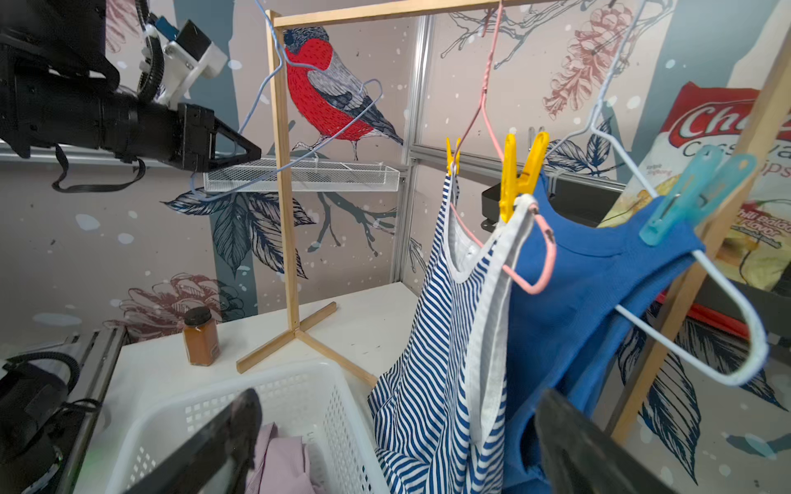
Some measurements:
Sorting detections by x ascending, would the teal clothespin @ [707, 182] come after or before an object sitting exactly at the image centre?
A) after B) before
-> A
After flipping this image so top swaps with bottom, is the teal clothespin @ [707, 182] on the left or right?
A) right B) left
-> A
